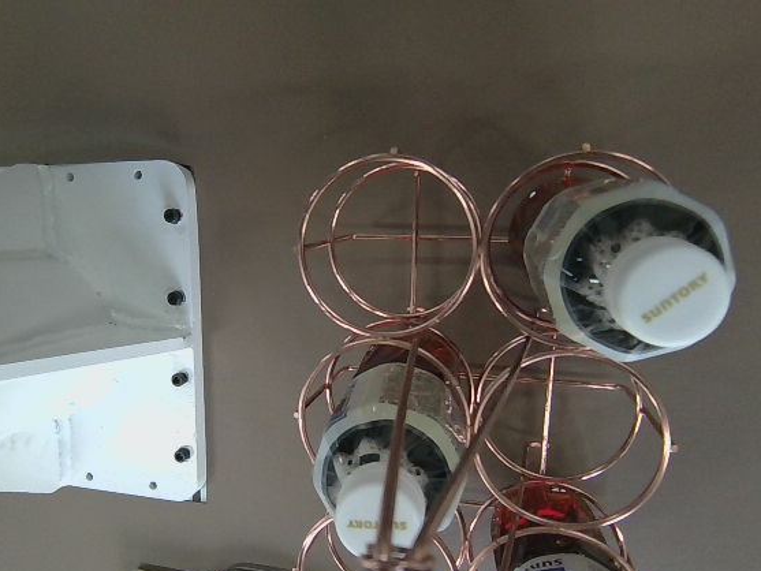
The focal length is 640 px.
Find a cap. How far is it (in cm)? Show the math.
Location: (668, 286)
Edge pixels: (613, 265), (721, 319)
Size in the image = √((721 − 613)² + (319 − 265)²) = 121 px
True size ≈ 3.7 cm
Distance from the camera = focal length × true size ÷ size in the image = 640 × 3.7 ÷ 121 = 19.6 cm
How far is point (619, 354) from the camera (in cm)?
23.2
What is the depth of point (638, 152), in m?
0.377
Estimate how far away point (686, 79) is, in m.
0.364
